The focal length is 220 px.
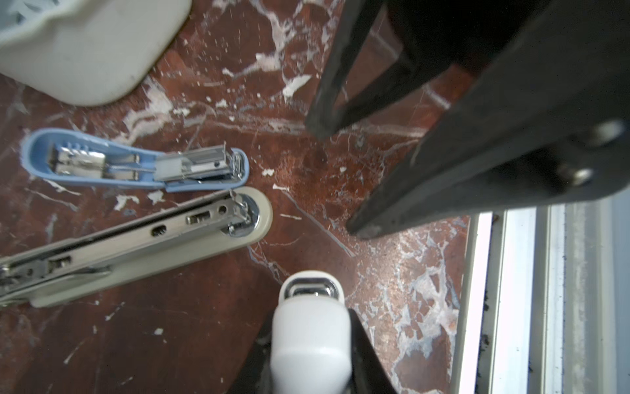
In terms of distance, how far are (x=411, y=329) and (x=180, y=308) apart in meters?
0.148

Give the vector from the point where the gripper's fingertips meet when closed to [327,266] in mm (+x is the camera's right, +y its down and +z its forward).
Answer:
(10, -7, 55)

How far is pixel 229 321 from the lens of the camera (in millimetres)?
140

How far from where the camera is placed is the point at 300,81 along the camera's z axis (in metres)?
0.184

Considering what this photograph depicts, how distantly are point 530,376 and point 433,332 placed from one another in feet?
0.208

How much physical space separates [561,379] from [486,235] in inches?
3.38

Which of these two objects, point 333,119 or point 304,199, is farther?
point 304,199

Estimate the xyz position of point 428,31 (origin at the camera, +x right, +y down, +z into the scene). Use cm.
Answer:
(5.1, -6.9, 9.9)

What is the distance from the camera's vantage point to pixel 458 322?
0.141 m

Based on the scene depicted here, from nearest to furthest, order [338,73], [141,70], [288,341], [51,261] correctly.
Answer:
[288,341], [338,73], [51,261], [141,70]

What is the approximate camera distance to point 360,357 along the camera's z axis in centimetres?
6.7

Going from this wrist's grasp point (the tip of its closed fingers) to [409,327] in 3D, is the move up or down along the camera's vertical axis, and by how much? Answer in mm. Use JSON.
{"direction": "down", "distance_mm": 27}

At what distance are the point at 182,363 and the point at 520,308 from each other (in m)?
0.217

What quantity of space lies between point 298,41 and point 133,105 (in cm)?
14.5

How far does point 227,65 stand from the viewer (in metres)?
0.187

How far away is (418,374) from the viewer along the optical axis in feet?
0.439

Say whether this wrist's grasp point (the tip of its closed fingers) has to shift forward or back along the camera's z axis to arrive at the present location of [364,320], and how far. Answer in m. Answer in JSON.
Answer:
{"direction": "forward", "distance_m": 0.047}

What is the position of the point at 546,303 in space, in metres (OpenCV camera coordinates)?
(0.152, 0.066, 0.144)

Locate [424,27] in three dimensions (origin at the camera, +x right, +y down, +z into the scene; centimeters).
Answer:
(4.9, -6.9, 9.8)

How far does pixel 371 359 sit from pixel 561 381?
160 mm

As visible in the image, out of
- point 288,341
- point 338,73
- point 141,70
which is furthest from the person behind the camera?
point 141,70

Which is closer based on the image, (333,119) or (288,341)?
(288,341)

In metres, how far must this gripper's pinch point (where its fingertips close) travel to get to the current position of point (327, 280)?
0.018

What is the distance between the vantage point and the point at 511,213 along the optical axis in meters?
0.158

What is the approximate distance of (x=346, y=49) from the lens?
0.304 ft

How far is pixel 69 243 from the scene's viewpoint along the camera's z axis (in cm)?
12.5
